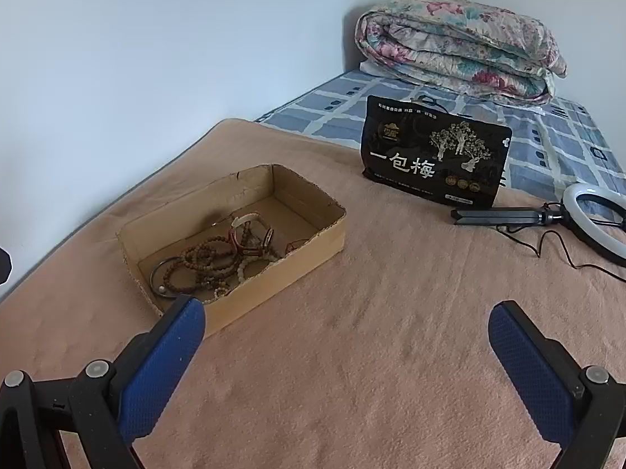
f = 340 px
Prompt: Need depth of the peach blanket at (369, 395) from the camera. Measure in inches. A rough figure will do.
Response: About 11 inches.

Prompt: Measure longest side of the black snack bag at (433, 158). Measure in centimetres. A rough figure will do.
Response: Approximately 24 centimetres.

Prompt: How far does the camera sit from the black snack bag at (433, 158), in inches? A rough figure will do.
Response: Depth: 21 inches.

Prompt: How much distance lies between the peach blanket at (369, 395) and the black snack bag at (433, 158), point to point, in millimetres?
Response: My estimate is 366 millimetres.

